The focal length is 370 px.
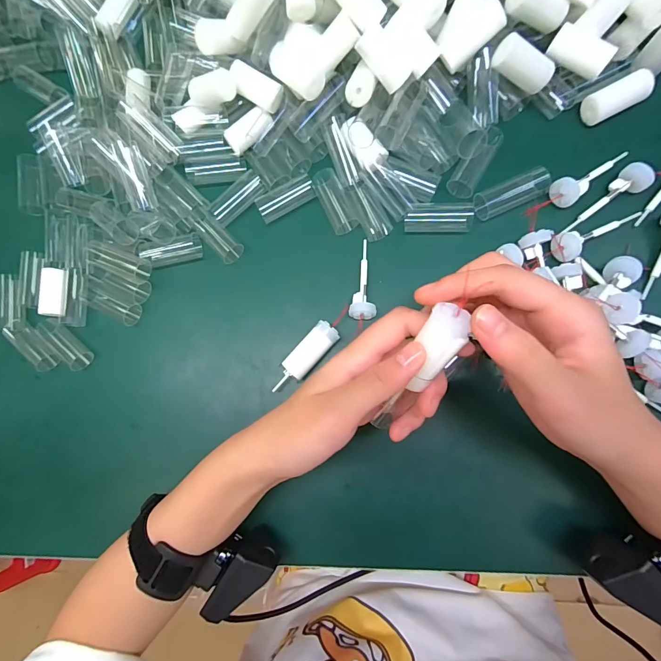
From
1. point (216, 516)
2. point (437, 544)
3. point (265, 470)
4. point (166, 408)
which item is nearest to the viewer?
point (265, 470)

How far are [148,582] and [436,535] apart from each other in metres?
0.207

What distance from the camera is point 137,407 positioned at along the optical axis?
308 millimetres

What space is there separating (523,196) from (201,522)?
327mm

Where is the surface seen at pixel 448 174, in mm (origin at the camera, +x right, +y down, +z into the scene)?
(91, -121, 305)

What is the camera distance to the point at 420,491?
27.8 cm

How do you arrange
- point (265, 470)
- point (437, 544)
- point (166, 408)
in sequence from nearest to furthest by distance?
point (265, 470) → point (437, 544) → point (166, 408)

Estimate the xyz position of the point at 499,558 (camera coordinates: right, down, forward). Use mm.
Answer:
(123, 169, 268)

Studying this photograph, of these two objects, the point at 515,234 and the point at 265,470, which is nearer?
the point at 265,470

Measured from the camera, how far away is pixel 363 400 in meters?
0.187

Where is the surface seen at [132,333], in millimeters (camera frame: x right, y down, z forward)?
(-177, 4, 314)

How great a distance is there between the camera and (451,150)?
30.7 centimetres

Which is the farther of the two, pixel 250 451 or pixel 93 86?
pixel 93 86

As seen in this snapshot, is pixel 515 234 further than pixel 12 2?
No

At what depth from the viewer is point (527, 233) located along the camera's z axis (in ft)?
0.947

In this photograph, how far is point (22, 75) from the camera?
340 millimetres

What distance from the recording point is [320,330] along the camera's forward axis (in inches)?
11.11

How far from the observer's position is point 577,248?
0.279 metres

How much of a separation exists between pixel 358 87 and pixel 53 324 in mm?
314

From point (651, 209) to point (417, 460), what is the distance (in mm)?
253

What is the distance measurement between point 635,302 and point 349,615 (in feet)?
1.169

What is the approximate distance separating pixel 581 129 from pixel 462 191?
0.337 ft

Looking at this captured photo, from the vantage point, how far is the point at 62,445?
30.3cm
